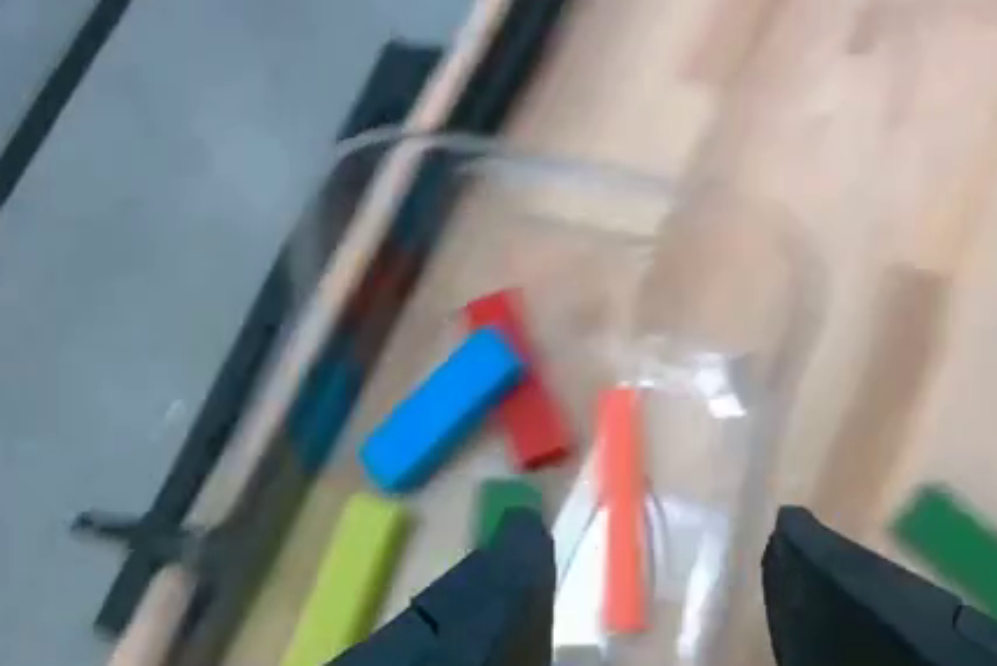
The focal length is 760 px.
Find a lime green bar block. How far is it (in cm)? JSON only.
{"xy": [342, 604], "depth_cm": 29.7}
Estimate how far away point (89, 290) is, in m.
1.435
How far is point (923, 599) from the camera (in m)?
0.076
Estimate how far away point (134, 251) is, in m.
1.450
